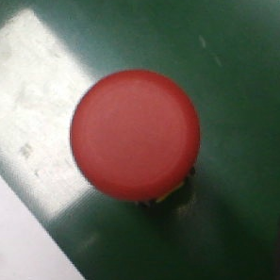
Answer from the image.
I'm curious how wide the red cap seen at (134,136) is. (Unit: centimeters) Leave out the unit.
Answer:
2.8
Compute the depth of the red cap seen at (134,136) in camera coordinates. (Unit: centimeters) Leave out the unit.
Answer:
9.9
